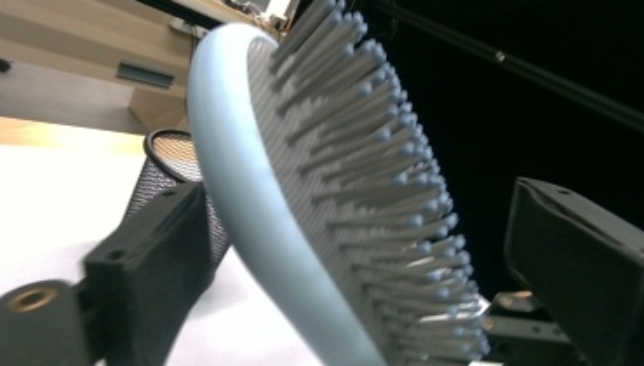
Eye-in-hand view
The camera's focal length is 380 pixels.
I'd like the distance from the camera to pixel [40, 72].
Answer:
1.897 metres.
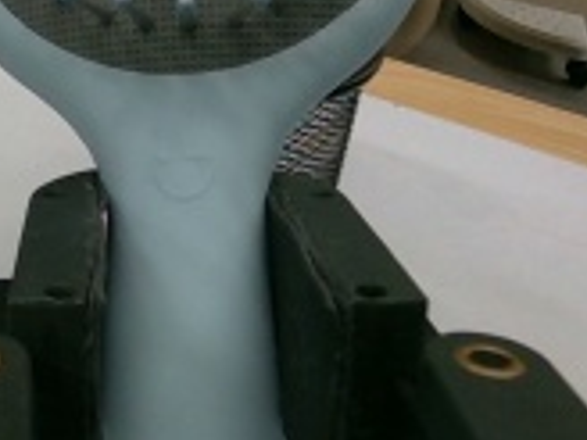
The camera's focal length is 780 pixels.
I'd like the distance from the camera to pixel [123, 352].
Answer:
0.080 metres.
